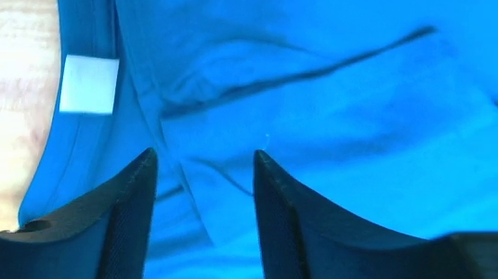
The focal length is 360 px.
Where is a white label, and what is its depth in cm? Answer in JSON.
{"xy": [87, 91], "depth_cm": 16.2}
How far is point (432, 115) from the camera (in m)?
0.207
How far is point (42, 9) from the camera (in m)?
0.151
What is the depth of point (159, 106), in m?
0.176
